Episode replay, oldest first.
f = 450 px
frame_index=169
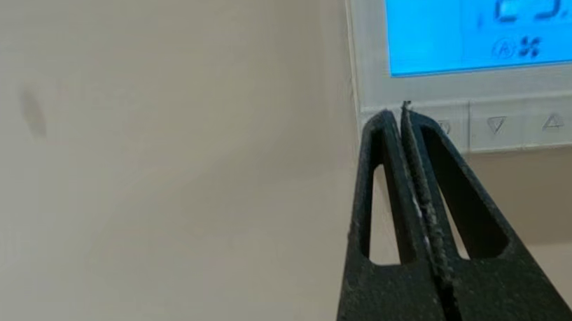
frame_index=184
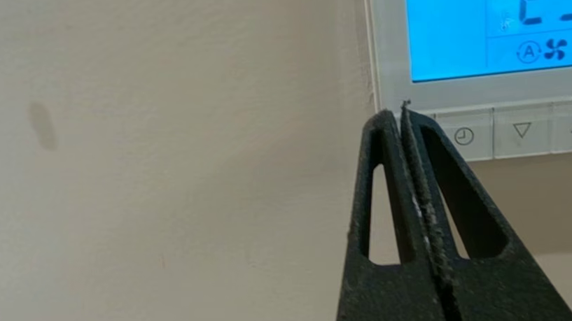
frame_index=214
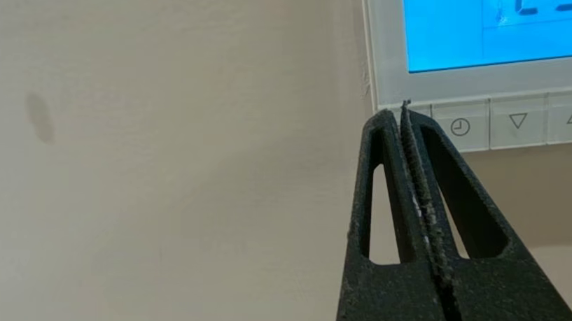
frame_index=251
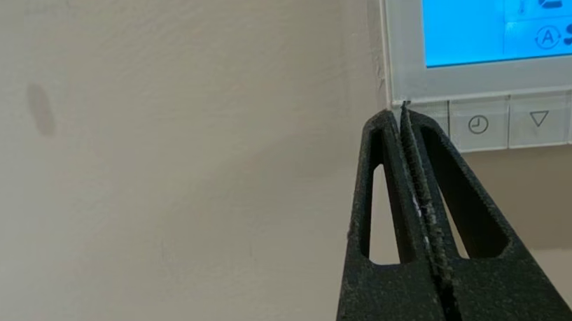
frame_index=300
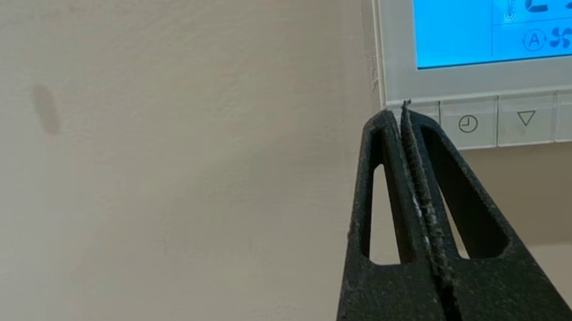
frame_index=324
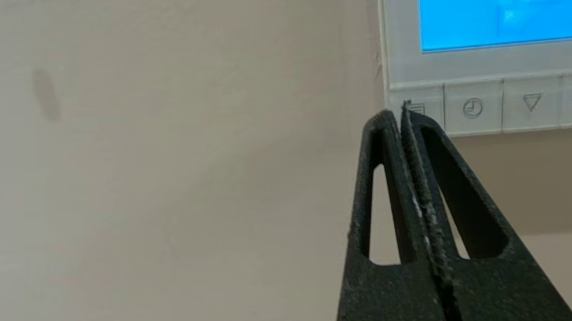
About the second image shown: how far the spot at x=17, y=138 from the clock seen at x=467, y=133 Approximately 14.0 cm.
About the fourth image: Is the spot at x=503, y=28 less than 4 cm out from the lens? Nope.
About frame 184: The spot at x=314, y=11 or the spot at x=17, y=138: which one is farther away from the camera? The spot at x=17, y=138.
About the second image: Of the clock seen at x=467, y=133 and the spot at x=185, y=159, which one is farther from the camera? The spot at x=185, y=159.
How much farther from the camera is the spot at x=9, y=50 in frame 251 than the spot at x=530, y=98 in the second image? 3.0 cm.
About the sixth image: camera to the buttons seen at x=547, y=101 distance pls Approximately 11.2 cm.
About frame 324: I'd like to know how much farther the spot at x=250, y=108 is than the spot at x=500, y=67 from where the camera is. Approximately 3.0 cm.
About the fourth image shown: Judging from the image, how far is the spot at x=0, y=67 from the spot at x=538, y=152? Approximately 16.3 cm.
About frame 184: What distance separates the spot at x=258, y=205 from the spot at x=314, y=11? Approximately 6.4 cm.
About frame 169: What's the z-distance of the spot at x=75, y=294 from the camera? Approximately 18.3 cm.
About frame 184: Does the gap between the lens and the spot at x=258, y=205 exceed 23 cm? Nope.
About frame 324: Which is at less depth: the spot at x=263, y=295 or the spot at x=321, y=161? The spot at x=321, y=161.
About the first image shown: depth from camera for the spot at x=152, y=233 Approximately 16.7 cm.
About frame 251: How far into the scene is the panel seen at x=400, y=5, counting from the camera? Approximately 10.6 cm.
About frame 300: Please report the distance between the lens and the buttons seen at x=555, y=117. Approximately 11.3 cm.
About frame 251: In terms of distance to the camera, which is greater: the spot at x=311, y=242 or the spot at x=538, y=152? The spot at x=311, y=242.
